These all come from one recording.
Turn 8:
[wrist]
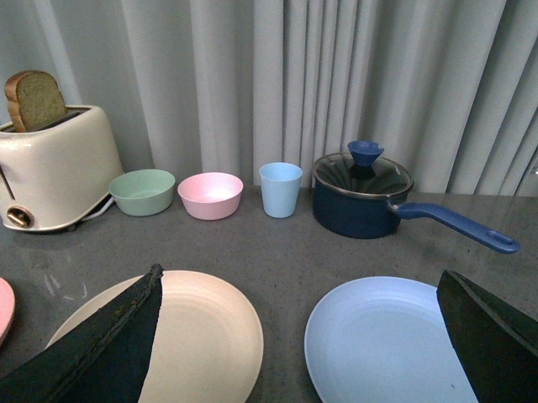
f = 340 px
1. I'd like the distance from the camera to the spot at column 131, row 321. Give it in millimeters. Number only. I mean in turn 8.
80
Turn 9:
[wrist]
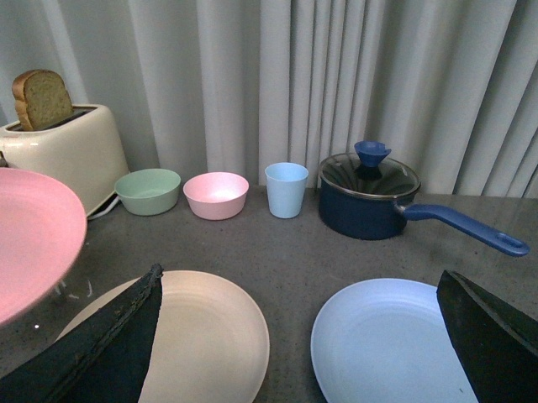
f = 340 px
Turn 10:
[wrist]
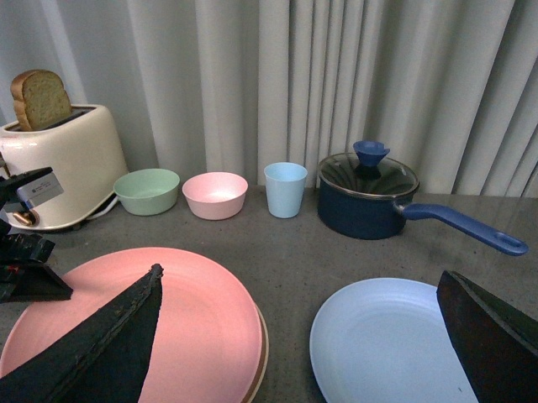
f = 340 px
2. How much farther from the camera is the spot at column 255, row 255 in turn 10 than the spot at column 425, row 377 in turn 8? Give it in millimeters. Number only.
167
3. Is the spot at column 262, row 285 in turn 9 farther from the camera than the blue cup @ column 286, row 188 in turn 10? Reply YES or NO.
NO.
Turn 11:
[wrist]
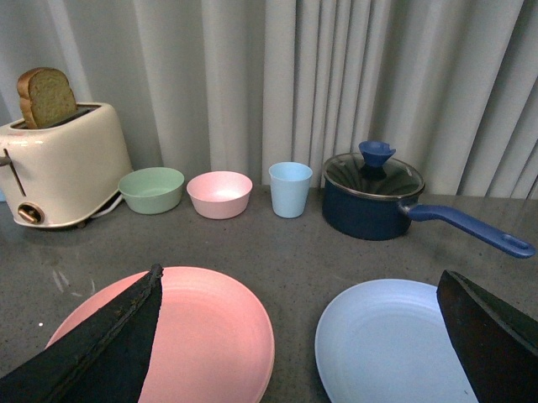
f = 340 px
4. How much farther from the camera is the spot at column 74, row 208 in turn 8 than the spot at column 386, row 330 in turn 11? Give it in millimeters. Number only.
155
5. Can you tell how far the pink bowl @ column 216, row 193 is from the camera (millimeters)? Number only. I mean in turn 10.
646
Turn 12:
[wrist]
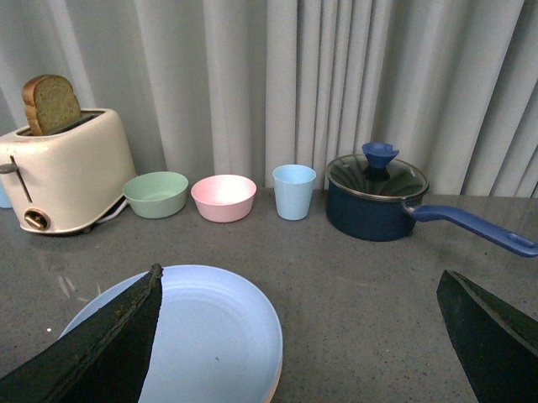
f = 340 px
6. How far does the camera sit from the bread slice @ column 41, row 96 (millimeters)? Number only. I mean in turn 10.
524
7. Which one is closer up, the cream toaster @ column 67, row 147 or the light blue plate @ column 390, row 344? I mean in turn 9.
light blue plate
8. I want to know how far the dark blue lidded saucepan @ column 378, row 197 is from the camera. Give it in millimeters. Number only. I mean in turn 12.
495
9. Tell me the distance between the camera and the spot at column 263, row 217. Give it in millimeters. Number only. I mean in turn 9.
601
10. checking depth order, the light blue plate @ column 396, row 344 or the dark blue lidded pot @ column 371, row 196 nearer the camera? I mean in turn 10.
light blue plate
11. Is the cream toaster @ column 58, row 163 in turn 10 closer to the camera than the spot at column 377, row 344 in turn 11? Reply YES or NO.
NO.
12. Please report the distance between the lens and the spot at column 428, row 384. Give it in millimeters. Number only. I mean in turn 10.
334
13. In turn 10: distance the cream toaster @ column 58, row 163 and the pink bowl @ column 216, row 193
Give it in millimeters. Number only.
264
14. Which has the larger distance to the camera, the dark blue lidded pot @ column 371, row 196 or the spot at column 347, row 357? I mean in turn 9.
dark blue lidded pot @ column 371, row 196
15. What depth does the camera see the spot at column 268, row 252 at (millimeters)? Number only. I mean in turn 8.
517
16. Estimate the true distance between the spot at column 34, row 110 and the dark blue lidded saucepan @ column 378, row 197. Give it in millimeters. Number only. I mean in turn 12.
533
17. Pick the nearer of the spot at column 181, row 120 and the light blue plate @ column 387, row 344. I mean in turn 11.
light blue plate @ column 387, row 344
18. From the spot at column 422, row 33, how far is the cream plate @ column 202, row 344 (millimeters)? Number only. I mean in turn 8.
566
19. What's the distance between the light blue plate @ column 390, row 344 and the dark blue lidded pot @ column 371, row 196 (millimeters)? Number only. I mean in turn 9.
211
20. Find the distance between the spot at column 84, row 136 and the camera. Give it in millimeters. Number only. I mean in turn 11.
533
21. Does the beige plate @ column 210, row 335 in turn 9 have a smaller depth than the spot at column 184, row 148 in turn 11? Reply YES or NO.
YES.
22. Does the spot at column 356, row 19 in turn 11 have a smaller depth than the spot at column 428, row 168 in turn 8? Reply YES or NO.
YES.
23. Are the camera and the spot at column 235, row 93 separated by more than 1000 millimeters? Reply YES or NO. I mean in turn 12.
NO.
